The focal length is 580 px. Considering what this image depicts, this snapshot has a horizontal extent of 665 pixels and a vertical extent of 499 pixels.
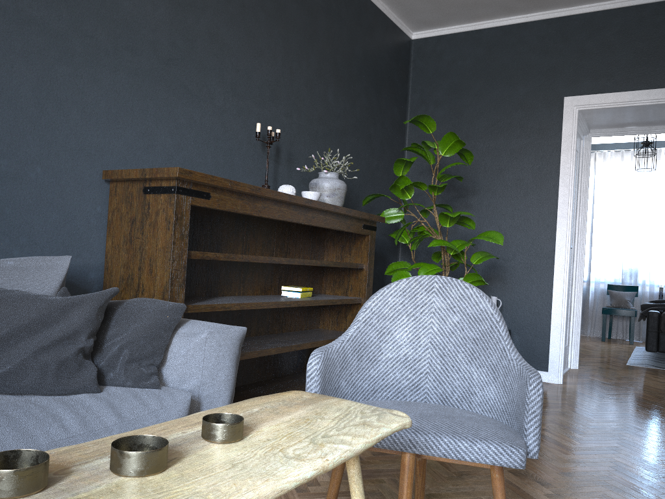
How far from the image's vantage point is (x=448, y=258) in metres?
3.88

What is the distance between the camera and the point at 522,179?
477cm

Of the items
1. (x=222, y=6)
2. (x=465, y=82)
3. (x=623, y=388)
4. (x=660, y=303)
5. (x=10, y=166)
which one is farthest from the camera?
(x=660, y=303)

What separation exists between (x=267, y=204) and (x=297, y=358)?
1.37 metres

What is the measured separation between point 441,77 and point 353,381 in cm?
402

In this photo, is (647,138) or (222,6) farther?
(647,138)

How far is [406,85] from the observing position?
17.3 feet

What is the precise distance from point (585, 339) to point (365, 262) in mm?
5535

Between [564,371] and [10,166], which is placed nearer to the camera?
[10,166]

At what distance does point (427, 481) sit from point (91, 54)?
2232 mm

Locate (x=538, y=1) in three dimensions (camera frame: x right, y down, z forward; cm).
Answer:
(163, -203, 455)

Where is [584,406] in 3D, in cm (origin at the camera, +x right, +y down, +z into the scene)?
(166, 97, 378)

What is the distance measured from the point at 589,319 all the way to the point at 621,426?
576 cm

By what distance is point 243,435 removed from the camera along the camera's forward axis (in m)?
0.91

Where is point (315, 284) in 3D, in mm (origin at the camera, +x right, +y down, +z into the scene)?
(-115, 177, 3994)

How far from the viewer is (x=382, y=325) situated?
1847mm

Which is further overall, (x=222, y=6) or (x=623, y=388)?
(x=623, y=388)

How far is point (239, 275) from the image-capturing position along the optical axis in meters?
3.28

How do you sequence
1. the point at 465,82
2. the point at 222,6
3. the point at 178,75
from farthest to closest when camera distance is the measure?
the point at 465,82, the point at 222,6, the point at 178,75

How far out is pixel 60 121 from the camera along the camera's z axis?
233 centimetres

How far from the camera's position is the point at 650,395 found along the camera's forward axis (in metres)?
4.30

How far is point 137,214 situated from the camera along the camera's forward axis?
7.97ft

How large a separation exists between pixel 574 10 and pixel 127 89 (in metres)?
3.70
